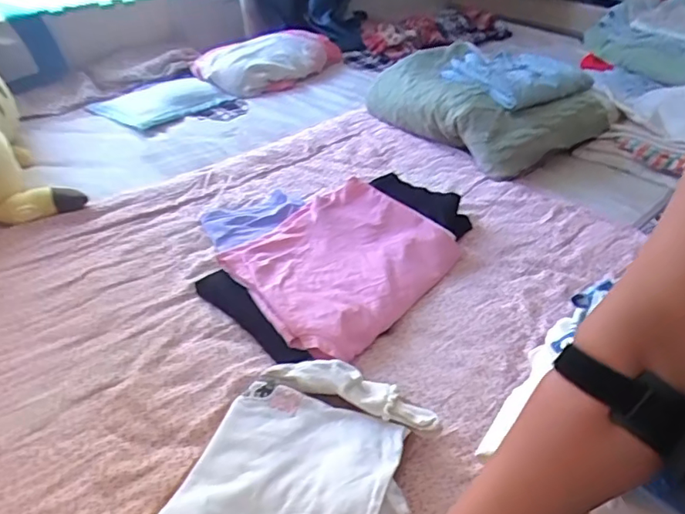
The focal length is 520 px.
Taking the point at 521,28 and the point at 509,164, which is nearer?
the point at 509,164

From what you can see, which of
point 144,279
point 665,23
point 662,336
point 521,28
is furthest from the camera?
point 521,28

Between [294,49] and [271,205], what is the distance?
93.9cm

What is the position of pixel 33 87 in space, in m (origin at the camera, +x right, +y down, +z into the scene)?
(-0.833, -0.457, 1.414)

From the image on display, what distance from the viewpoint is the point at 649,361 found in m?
0.31

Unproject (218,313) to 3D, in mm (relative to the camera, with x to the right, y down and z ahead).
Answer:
(-184, 84, 779)

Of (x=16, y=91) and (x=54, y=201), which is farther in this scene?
(x=16, y=91)

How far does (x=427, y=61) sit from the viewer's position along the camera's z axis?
4.622 ft

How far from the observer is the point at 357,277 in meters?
0.82

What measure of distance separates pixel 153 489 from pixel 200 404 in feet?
0.38

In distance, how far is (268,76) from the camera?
1.65 m

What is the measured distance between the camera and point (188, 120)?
1.42 m

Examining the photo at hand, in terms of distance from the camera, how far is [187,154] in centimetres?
124.3

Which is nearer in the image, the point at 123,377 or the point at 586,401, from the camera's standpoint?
the point at 586,401

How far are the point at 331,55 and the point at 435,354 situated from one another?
141.8 centimetres

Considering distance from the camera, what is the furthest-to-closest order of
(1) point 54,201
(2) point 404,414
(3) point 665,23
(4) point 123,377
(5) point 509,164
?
(3) point 665,23 → (5) point 509,164 → (1) point 54,201 → (4) point 123,377 → (2) point 404,414

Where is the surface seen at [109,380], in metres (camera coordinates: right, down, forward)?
(-0.300, 0.160, 0.677)

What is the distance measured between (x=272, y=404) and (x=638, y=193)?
91.1 cm

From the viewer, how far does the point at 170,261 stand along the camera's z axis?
886 millimetres

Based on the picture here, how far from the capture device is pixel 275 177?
3.781 ft

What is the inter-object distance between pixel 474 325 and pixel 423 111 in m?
0.65

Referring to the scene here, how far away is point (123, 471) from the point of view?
575 millimetres

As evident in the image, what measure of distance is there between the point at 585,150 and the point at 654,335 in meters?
1.05
